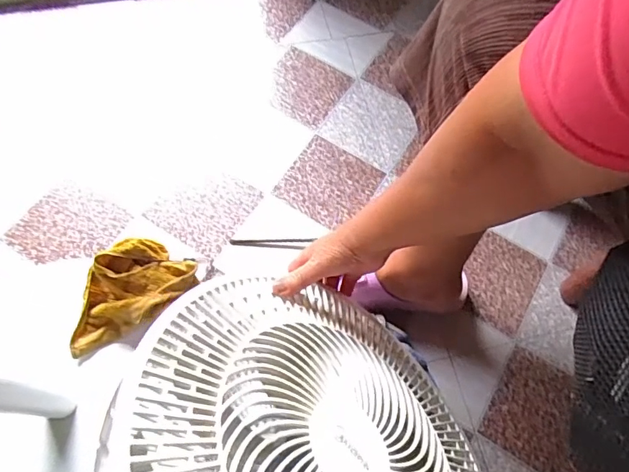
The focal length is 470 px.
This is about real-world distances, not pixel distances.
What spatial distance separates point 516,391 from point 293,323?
35.8 cm

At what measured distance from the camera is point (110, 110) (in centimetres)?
91.3

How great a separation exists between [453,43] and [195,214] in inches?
18.27

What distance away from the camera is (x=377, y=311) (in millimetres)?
642

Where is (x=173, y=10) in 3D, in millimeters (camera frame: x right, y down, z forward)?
(-260, -417, 862)

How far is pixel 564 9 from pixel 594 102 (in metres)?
0.051

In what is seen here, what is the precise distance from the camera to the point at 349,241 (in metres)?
0.468

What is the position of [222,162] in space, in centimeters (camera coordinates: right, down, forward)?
(-18.9, -15.2, 96.2)

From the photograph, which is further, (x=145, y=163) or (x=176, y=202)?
(x=145, y=163)

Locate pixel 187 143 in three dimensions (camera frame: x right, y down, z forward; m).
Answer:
(-0.257, -0.188, 0.947)

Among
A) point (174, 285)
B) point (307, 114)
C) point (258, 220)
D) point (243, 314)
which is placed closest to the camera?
point (243, 314)

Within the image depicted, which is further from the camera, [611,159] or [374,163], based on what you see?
[374,163]

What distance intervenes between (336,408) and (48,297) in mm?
436

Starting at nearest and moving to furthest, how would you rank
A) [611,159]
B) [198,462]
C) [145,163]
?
[611,159] → [198,462] → [145,163]

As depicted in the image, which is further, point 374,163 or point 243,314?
point 374,163

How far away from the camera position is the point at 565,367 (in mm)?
648

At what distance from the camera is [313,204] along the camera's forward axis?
728mm

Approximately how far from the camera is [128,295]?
1.857 feet

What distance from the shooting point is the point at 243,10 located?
860mm

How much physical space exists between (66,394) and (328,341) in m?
0.329

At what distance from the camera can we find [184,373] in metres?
0.361

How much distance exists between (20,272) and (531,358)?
28.58 inches

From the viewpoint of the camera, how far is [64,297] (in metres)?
0.626
